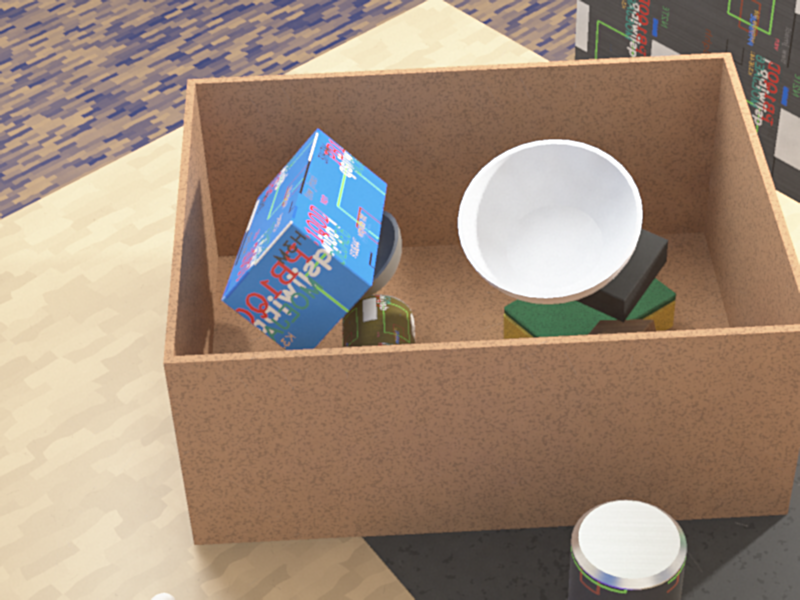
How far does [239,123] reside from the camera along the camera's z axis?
1289mm

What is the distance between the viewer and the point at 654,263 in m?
1.176

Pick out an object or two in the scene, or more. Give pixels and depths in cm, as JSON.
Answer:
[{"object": "box", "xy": [308, 246], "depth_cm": 106.4}]

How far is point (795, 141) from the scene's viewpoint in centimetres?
168.7

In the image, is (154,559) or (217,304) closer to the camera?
(154,559)

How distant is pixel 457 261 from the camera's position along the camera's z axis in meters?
1.362

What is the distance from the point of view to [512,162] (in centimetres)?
117.9

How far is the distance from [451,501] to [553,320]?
0.607 feet

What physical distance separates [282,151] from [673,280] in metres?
0.318

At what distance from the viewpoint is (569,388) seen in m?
1.074

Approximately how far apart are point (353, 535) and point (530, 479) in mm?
127

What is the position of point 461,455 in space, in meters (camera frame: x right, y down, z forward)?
(0.040, 0.100, 1.111)

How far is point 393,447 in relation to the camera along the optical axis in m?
1.103

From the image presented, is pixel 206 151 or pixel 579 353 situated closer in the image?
pixel 579 353

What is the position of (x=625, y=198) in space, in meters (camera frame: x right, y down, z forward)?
(0.151, -0.068, 1.158)

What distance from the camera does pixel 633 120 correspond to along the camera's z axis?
1303mm

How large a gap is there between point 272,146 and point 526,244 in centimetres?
23.4
